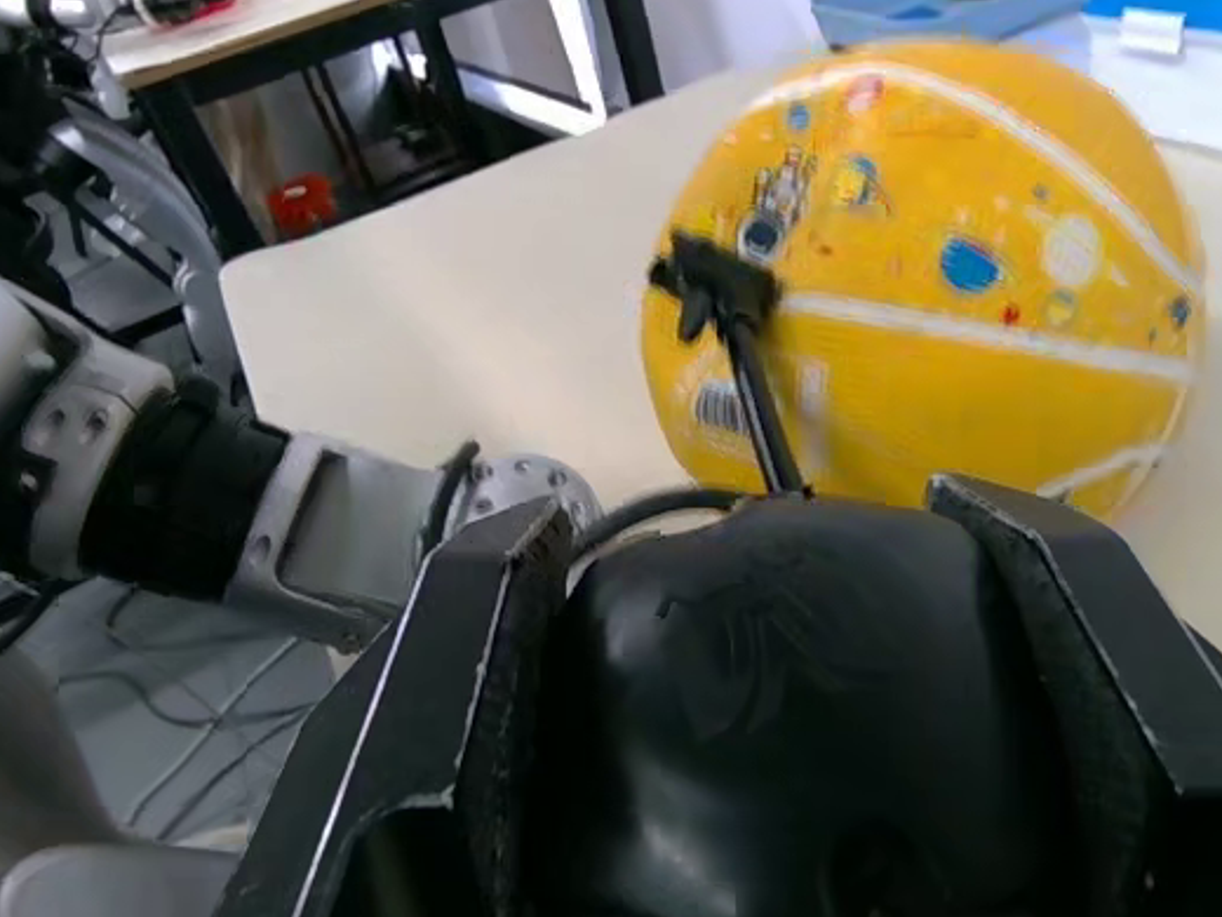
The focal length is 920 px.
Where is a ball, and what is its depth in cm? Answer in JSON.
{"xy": [976, 238], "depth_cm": 22.2}
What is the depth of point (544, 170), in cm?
74.3
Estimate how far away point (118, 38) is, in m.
1.416
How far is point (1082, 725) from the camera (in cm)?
6.6
